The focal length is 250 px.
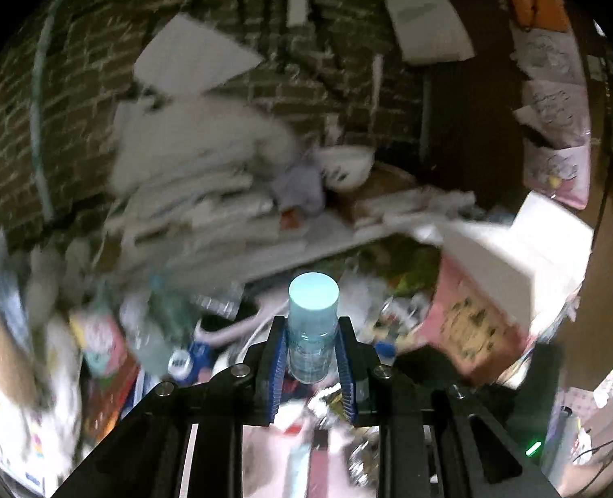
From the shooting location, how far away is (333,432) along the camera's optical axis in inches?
8.04

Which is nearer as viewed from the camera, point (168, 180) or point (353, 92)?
point (168, 180)

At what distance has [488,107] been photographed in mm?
460

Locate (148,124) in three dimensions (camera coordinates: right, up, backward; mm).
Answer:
(-288, 234, -349)

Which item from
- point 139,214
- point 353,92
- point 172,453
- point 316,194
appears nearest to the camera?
point 172,453

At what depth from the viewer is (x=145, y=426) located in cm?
4.7

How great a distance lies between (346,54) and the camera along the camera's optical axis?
553 mm

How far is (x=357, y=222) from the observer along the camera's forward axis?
398mm

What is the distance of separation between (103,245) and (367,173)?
0.485m

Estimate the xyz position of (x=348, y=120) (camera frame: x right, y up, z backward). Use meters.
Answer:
(0.122, 0.376, -0.655)

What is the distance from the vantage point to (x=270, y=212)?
401 millimetres

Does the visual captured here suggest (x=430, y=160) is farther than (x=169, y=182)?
Yes

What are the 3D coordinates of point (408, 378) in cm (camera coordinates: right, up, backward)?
(3.5, -4.4, -7.1)

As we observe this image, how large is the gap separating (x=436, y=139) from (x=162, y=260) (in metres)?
0.835

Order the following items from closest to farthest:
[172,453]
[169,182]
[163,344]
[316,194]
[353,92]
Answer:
[172,453] → [163,344] → [169,182] → [316,194] → [353,92]

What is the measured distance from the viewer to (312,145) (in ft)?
2.113

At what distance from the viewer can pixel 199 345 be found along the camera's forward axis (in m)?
0.267

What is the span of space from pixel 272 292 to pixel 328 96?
0.558 m

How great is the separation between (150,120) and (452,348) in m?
0.609

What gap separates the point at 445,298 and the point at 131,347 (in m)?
0.388

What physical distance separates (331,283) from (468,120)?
2.474ft

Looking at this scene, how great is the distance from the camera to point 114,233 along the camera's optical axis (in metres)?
0.330
